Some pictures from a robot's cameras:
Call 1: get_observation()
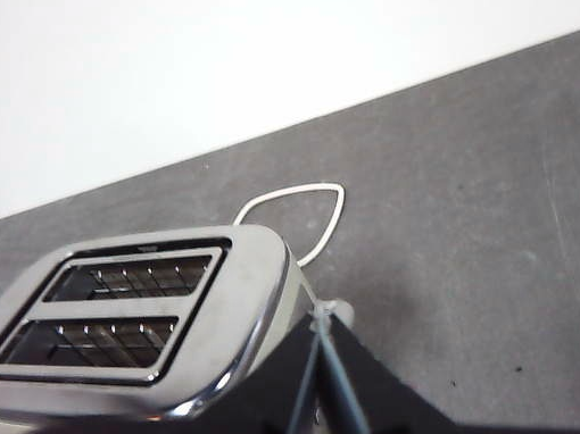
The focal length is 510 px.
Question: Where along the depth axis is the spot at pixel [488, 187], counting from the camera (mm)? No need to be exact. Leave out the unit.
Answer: 557

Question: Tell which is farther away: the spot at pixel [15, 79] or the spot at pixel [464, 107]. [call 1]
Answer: spot at pixel [15, 79]

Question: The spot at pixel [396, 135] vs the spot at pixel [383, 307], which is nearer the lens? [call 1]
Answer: spot at pixel [383, 307]

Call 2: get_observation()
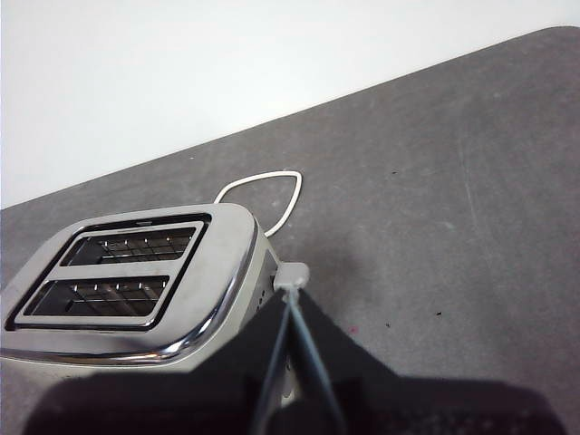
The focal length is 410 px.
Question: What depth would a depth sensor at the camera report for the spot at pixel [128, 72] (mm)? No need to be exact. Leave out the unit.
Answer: 751

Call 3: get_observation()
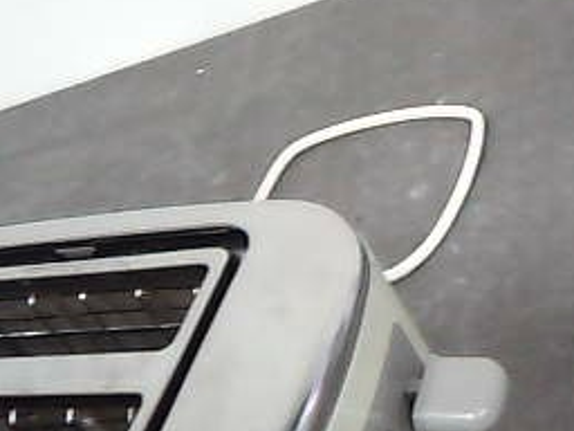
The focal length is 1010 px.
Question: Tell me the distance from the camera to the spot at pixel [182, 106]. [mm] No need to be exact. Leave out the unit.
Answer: 798

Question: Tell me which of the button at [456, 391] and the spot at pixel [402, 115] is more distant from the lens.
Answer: spot at pixel [402, 115]

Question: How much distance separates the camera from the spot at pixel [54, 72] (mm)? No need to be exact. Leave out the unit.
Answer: 901

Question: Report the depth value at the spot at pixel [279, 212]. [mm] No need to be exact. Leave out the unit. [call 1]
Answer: 676

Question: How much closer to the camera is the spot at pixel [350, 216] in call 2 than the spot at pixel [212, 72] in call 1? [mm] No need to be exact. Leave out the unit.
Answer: 238

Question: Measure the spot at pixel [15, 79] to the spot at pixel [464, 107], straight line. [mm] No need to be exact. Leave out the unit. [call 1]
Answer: 667

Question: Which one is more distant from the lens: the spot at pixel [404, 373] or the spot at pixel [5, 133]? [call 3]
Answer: spot at pixel [5, 133]

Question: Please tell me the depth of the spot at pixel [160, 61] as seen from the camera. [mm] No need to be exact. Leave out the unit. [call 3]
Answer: 868

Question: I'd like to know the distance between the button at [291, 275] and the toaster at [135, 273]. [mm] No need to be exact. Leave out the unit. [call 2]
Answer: 125

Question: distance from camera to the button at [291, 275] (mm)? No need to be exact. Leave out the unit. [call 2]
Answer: 342

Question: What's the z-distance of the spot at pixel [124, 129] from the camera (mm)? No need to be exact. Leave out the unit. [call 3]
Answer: 812

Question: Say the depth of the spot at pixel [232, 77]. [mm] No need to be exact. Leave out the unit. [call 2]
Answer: 766

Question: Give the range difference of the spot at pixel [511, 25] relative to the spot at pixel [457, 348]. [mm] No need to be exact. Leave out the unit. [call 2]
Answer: 342

